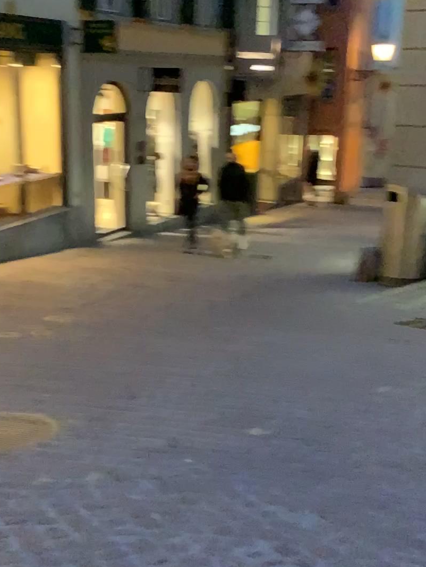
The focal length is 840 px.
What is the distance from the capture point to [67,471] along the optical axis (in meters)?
3.46

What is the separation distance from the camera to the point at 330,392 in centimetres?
475

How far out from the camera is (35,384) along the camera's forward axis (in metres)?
4.87

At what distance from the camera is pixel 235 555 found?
275cm

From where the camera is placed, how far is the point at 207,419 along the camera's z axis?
4.17 m

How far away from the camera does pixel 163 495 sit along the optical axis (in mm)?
3221
